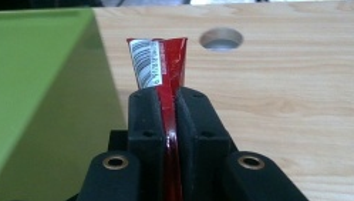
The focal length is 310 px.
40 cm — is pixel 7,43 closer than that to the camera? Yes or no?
yes
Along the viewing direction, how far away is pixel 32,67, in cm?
16.2 cm
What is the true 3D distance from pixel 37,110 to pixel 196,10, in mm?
330 mm
